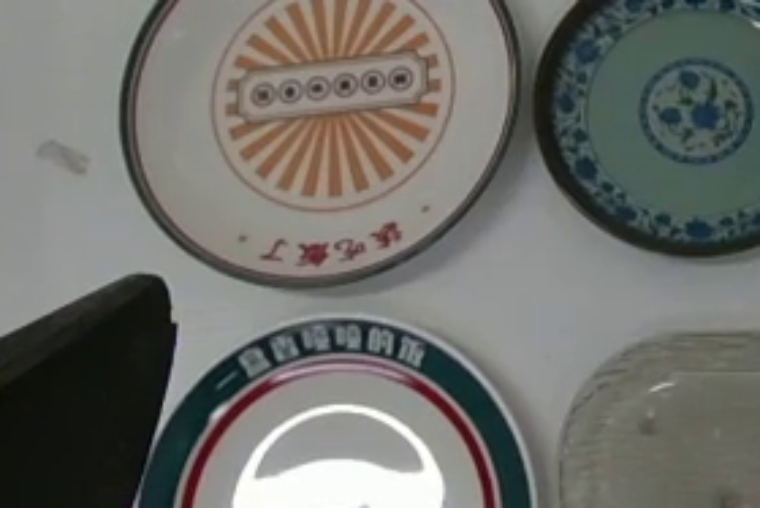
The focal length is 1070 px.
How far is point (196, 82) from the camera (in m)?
0.546
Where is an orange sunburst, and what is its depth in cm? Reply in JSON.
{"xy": [321, 93], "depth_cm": 53.7}
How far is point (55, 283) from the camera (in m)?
0.524
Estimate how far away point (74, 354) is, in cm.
11.7
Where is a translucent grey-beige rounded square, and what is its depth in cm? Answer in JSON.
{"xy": [707, 503], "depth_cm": 45.9}
